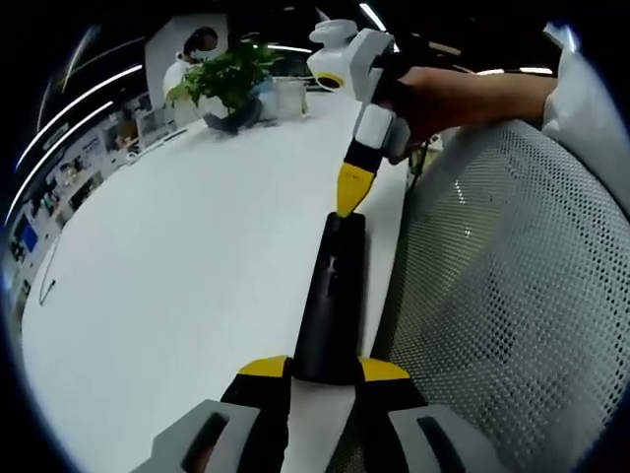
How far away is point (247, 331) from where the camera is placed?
13.9 cm

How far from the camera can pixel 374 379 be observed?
0.08 m

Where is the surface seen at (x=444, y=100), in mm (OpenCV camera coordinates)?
(105, -134, 125)

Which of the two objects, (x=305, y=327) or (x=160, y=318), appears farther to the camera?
(x=160, y=318)

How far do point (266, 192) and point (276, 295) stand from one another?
15.1 centimetres

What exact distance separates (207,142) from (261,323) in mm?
540

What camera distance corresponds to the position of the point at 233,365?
121 millimetres

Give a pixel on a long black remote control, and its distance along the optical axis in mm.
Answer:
(330, 296), 125 mm

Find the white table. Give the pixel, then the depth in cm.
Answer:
(178, 256), 18.6 cm

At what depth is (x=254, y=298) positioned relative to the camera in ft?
0.52

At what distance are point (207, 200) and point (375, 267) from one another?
9.35 inches

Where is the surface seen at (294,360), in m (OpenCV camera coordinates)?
(-0.018, 0.063, 0.108)

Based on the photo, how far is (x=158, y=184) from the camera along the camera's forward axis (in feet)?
1.01

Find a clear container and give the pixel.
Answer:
[288, 96]

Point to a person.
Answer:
(192, 54)

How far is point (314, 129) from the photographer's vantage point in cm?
44.1

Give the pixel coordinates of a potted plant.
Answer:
(231, 74)

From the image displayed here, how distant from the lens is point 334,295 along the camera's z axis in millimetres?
125

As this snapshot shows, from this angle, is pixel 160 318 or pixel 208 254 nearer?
pixel 160 318

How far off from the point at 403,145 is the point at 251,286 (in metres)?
0.17

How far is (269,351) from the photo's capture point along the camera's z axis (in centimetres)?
13.0

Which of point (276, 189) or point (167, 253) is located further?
point (276, 189)
